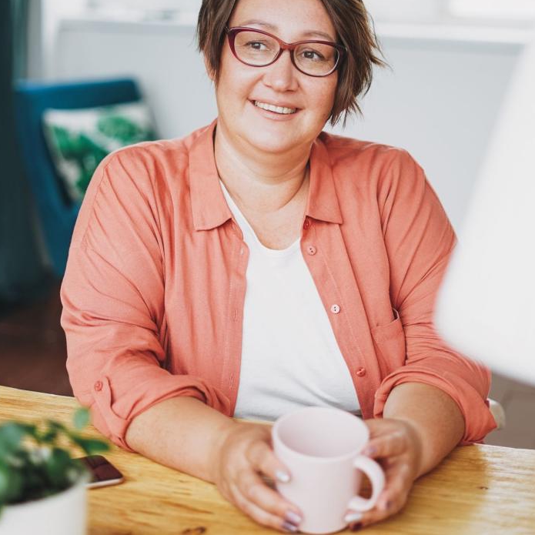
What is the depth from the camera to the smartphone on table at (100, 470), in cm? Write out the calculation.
Edge pixels: (88, 485), (124, 476)
Real size across the line of sight ≈ 4.0 cm
Size in the image = √((124 − 88)² + (485 − 476)²) = 37 px
Focal length ≈ 1000 px
Distance from the camera = focal length × real size / size in the image = 1000 × 4.0 / 37 = 108.1 cm
